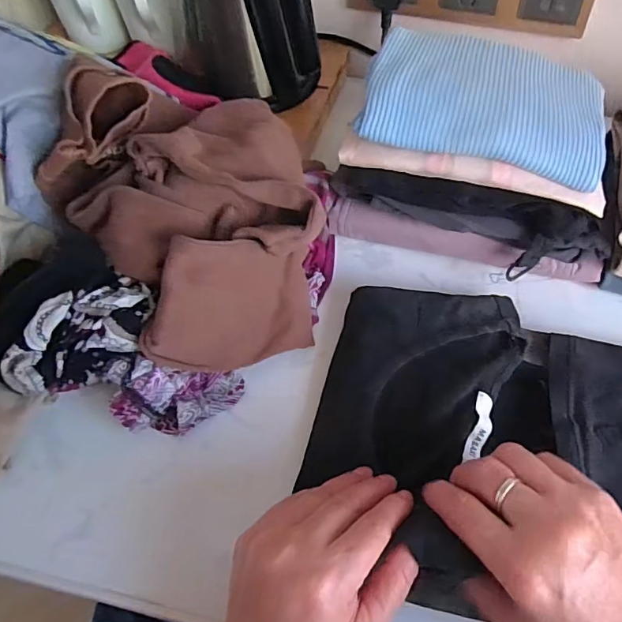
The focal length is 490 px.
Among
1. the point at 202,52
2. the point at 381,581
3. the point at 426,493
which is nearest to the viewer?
the point at 381,581

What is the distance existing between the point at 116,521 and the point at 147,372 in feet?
0.325

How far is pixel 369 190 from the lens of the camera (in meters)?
0.417

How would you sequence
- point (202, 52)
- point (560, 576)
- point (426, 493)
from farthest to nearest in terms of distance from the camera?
1. point (202, 52)
2. point (426, 493)
3. point (560, 576)

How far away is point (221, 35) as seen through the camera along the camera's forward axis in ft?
1.738

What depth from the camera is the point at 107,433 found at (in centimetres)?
36.6

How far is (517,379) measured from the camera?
35.5cm

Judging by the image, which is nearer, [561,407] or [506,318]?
[561,407]

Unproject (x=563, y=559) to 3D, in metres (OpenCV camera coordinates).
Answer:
(0.115, 0.113, 0.203)

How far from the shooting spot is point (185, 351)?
357 millimetres

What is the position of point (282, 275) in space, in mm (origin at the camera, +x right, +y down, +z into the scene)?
(-21, -27, 401)

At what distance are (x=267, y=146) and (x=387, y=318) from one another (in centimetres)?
16.6

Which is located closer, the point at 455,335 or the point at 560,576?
the point at 560,576

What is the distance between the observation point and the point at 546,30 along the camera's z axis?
0.526 m

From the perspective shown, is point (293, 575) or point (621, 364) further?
point (621, 364)

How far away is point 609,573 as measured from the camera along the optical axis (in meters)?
0.206

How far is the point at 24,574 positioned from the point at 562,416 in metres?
0.356

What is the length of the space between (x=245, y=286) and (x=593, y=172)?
28.4cm

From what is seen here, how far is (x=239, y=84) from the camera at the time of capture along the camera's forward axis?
1.830 ft

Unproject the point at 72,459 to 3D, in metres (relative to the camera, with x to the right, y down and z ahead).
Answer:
(-0.165, 0.105, 0.363)

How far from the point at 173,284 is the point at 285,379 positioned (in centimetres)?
10.6

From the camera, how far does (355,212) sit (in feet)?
1.436

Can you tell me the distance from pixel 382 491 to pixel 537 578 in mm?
97
